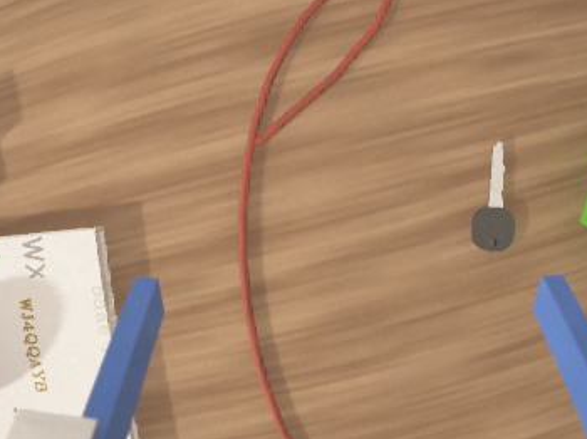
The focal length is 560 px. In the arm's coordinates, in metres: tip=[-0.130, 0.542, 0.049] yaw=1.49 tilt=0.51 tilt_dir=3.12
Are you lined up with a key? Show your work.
Key: pixel (493, 211)
Where the gripper would land: (342, 248)
Gap right in the picture ≈ 0.064 m
Gap up in the picture ≈ 0.016 m
Picture right, in the arm's axes = (cos(yaw), sin(yaw)) = (cos(1.49), sin(1.49)) = (0.081, 0.997)
Picture up, in the arm's axes = (-sin(yaw), cos(yaw)) = (-0.997, 0.081)
Move = gap right · picture right + gap up · picture up = 0.064 · (0.081, 0.997) + 0.016 · (-0.997, 0.081) = (-0.011, 0.065) m
Goal = tip + move = (-0.130, 0.542) + (-0.011, 0.065) = (-0.141, 0.607) m
Length of the move = √((-0.011)² + 0.065²) = 0.066 m
Lined up (within 0.02 m)? 0.066 ≥ 0.02, so no
